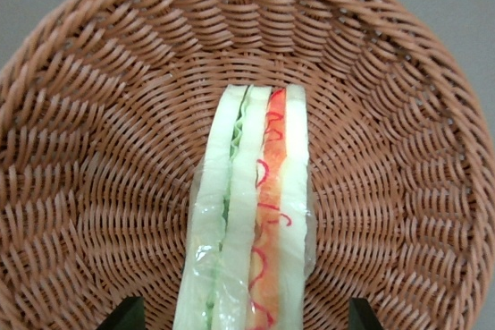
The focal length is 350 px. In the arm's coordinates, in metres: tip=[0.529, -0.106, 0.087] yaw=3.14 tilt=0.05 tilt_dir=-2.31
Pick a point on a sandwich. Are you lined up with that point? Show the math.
Sandwich: at (250, 242)
Where the gripper would land: (249, 303)
Offset right in the picture ≈ 0.002 m
Offset up in the picture ≈ 0.034 m
Picture right, in the arm's axes = (cos(yaw), sin(yaw)) = (cos(3.14), sin(3.14)) = (-1.000, 0.002)
Picture up, in the arm's axes = (-sin(yaw), cos(yaw)) = (-0.002, -1.000)
Move = offset right × picture right + offset up × picture up = 0.002 × (-1.000, 0.002) + 0.034 × (-0.002, -1.000) = (-0.002, -0.034) m
Target = tip + move = (0.529, -0.106) + (-0.002, -0.034) = (0.527, -0.140) m
Length of the move = √((-0.002)² + (-0.034)²) = 0.034 m
Lined up (within 0.02 m)? 0.034 ≥ 0.02, so no
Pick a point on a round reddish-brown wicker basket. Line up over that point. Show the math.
Round reddish-brown wicker basket: at (86, 152)
Where the gripper would land: (249, 303)
Offset right in the picture ≈ -0.107 m
Offset up in the picture ≈ 0.071 m
Picture right, in the arm's axes = (cos(yaw), sin(yaw)) = (cos(3.14), sin(3.14)) = (-1.000, 0.002)
Picture up, in the arm's axes = (-sin(yaw), cos(yaw)) = (-0.002, -1.000)
Move = offset right × picture right + offset up × picture up = -0.107 × (-1.000, 0.002) + 0.071 × (-0.002, -1.000) = (0.107, -0.071) m
Target = tip + move = (0.529, -0.106) + (0.107, -0.071) = (0.636, -0.177) m
Length of the move = √(0.107² + (-0.071)²) = 0.128 m
Already lined up (within 0.02 m)? 0.128 ≥ 0.02, so no
